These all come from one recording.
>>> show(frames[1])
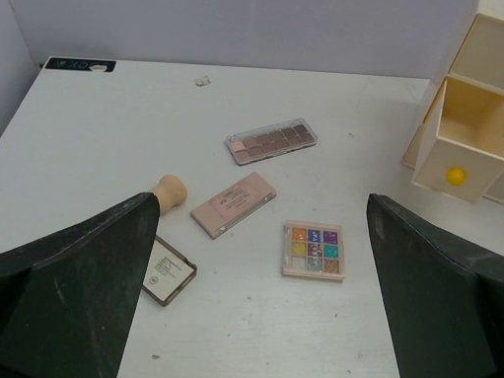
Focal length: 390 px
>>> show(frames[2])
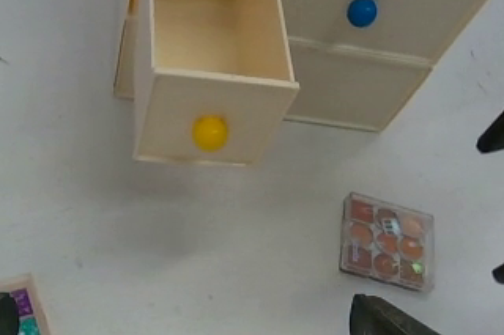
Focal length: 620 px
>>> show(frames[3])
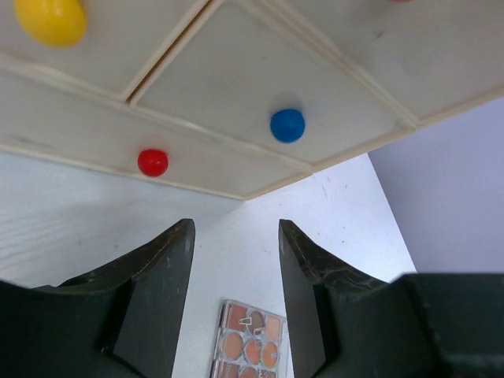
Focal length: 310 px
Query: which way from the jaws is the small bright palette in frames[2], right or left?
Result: right
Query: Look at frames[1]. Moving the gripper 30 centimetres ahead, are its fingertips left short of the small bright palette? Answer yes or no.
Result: No
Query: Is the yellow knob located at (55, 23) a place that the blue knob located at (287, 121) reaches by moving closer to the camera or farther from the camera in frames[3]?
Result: closer
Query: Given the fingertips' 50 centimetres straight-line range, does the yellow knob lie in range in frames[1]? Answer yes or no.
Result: Yes
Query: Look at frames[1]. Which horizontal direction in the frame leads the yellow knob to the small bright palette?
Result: left
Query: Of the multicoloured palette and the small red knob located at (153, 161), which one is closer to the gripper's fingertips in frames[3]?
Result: small red knob
